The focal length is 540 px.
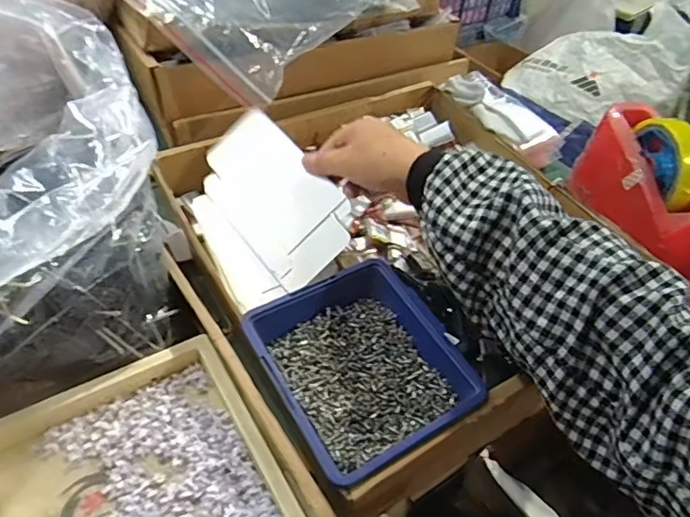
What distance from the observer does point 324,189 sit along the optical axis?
46.5 centimetres

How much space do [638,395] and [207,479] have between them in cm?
26.7

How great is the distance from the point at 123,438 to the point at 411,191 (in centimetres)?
26.5

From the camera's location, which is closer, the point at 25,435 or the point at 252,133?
the point at 25,435

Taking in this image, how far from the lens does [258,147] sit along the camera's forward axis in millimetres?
510

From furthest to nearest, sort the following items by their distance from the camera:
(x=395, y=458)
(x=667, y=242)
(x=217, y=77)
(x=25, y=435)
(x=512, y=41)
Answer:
(x=512, y=41) → (x=217, y=77) → (x=667, y=242) → (x=25, y=435) → (x=395, y=458)

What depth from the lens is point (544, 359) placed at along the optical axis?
0.321 meters

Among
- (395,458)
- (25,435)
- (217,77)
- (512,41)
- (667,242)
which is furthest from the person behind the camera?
(512,41)

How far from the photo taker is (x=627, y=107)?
549mm

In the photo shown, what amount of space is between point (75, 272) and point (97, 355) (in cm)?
6.5

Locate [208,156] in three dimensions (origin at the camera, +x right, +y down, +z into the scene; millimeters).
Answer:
(-130, -98, 524)

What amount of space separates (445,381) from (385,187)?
0.154 metres

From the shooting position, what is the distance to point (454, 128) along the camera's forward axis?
627 mm

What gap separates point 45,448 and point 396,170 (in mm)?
306

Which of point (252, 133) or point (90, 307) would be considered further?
point (252, 133)

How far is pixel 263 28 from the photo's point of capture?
526 millimetres

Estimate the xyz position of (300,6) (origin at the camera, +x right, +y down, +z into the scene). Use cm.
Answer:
(-4.4, -25.3, 54.3)

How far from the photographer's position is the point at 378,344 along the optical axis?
0.412 metres

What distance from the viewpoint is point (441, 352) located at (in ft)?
1.257

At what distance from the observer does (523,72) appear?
133.6 centimetres

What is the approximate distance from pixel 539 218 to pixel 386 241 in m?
0.191

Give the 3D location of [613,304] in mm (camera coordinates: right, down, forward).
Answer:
(152, 26, 294)
